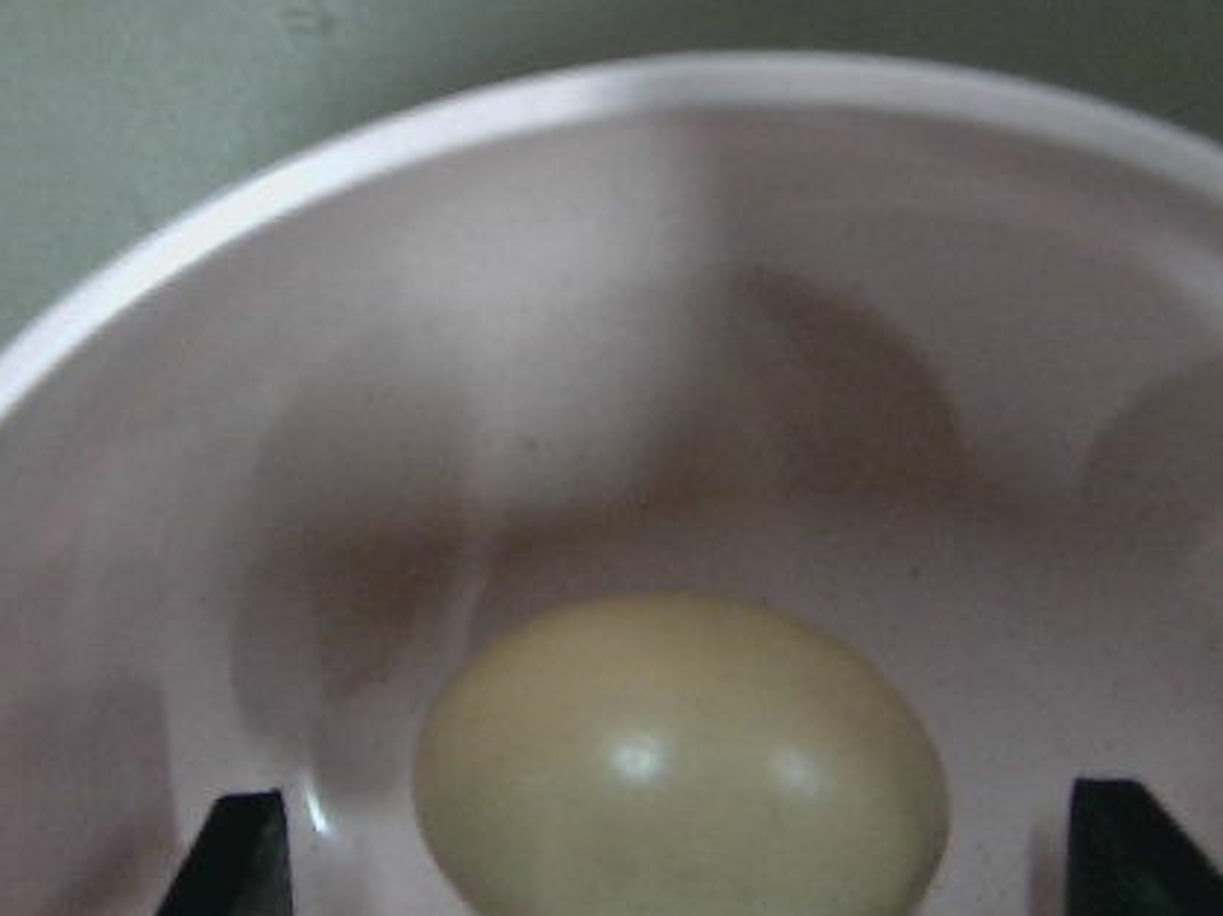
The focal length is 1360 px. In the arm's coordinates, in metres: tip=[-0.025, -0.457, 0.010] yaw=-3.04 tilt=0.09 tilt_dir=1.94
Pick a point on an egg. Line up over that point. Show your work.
Egg: at (683, 794)
Spot straight below the gripper: (669, 831)
Error right in the picture ≈ 0.000 m
Error up in the picture ≈ 0.019 m
Picture right, in the arm's axes = (cos(yaw), sin(yaw)) = (cos(-3.04), sin(-3.04)) = (-0.995, -0.101)
Picture up, in the arm's axes = (-sin(yaw), cos(yaw)) = (0.101, -0.995)
Move = error right · picture right + error up · picture up = 0.000 · (-0.995, -0.101) + 0.019 · (0.101, -0.995) = (0.002, -0.019) m
Target = tip + move = (-0.025, -0.457) + (0.002, -0.019) = (-0.023, -0.476) m
Length of the move = √(0.002² + (-0.019)²) = 0.019 m
Lined up before moving (within 0.02 m)? 0.019 < 0.02, so yes
